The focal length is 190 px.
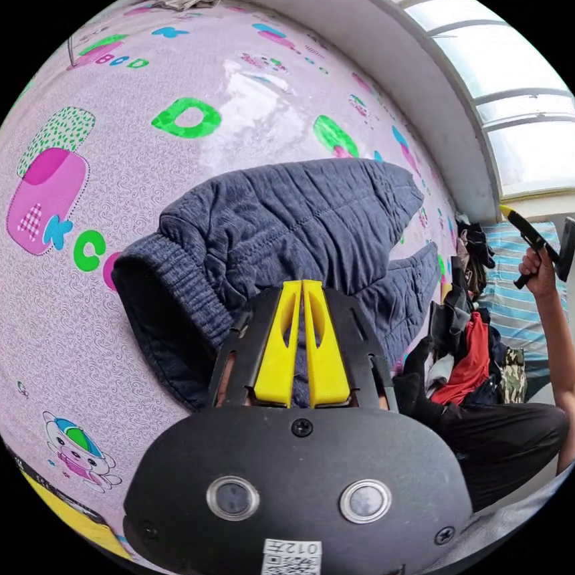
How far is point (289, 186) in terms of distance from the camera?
0.25 metres

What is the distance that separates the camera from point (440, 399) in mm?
611

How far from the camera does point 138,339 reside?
6.45 inches

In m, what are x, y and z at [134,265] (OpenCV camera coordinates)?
(-0.145, -0.021, 0.143)

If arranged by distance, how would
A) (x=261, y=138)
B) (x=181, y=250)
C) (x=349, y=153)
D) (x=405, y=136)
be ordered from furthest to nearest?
(x=405, y=136) > (x=349, y=153) > (x=261, y=138) > (x=181, y=250)

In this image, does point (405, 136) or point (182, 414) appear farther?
point (405, 136)

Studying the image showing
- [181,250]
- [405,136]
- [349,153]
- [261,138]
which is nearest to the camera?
[181,250]

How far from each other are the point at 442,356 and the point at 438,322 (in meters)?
0.18

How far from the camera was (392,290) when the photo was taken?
342 millimetres

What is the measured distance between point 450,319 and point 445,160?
1.41 meters

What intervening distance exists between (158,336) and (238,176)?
0.21 m

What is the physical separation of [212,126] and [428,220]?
36.66 inches

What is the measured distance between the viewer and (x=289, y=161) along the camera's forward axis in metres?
0.30

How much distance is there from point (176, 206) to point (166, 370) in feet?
0.58

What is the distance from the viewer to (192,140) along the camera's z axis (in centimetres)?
21.2

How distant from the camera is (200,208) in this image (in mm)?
171

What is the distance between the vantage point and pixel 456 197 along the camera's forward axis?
1.27 metres

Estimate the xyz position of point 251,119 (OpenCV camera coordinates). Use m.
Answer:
(-0.072, -0.314, 0.263)

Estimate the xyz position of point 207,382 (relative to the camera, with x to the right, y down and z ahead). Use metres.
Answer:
(-0.099, 0.115, 0.201)

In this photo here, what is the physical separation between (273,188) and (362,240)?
17.3cm

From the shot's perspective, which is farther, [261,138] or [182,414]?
[261,138]

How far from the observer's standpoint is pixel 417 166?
74.9cm

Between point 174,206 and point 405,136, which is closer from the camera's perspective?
point 174,206
